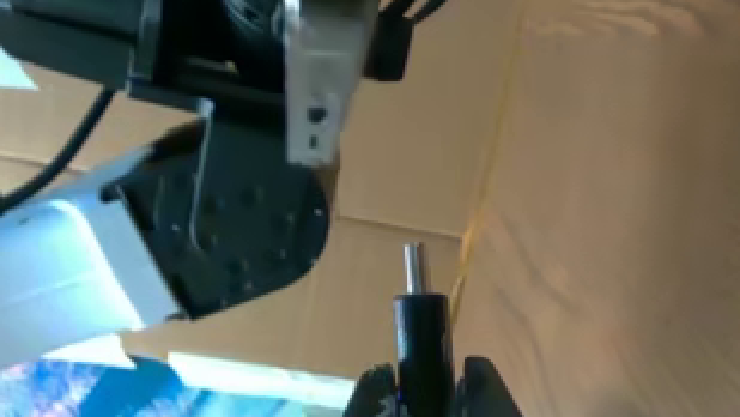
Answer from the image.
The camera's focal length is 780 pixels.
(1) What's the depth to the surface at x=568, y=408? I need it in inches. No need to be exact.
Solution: 19
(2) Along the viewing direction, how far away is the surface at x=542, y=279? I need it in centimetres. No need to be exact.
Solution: 60
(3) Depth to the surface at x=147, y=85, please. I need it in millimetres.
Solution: 256
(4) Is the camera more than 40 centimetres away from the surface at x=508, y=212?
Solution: yes
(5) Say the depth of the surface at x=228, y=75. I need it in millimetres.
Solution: 267
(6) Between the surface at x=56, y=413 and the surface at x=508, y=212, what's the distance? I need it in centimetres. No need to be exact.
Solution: 62
